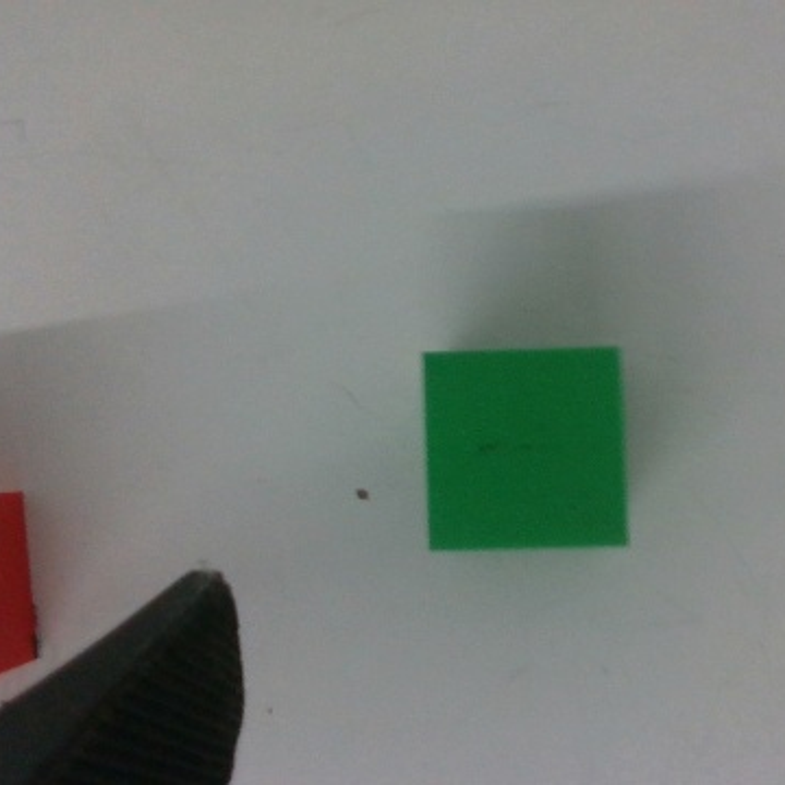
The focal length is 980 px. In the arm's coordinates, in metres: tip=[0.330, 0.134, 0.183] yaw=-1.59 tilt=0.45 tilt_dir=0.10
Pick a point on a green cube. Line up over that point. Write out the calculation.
Green cube: pixel (526, 450)
Spot straight below the gripper: (541, 555)
Gap right in the picture ≈ -0.004 m
Gap up in the picture ≈ 0.029 m
Picture right, in the arm's axes = (cos(yaw), sin(yaw)) = (cos(-1.59), sin(-1.59)) = (-0.019, -1.000)
Picture up, in the arm's axes = (-sin(yaw), cos(yaw)) = (1.000, -0.019)
Move = gap right × picture right + gap up × picture up = -0.004 × (-0.019, -1.000) + 0.029 × (1.000, -0.019) = (0.029, 0.003) m
Target = tip + move = (0.330, 0.134) + (0.029, 0.003) = (0.359, 0.137) m
Distance to move = √(0.029² + 0.003²) = 0.029 m
Lined up before moving (within 0.02 m)? 0.029 ≥ 0.02, so no
